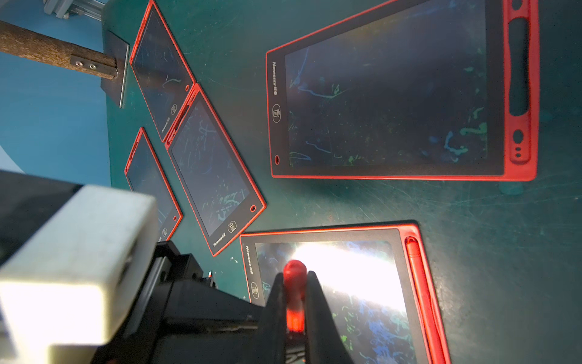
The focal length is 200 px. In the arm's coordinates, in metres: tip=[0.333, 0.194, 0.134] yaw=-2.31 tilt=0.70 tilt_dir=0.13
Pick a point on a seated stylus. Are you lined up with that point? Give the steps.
Seated stylus: pixel (421, 279)
Spot straight below the gripper: (301, 291)
Gap right in the image ≈ 0.047 m
Gap up in the image ≈ -0.037 m, after correcting for the viewing angle (in raw pixels, the point is above the landing spot)
Image right, in the arm's axes = (cos(yaw), sin(yaw)) = (cos(-2.31), sin(-2.31)) = (-0.674, -0.739)
Image up, in the arm's axes = (-sin(yaw), cos(yaw)) = (0.739, -0.674)
Move = gap right × image right + gap up × image up = 0.047 × (-0.674, -0.739) + (-0.037) × (0.739, -0.674) = (-0.059, -0.010) m
New position = tip + move = (0.333, 0.194) + (-0.059, -0.010) = (0.274, 0.184) m
Distance to move = √((-0.059)² + (-0.010)²) = 0.060 m
Lined up (within 0.02 m)? 0.060 ≥ 0.02, so no
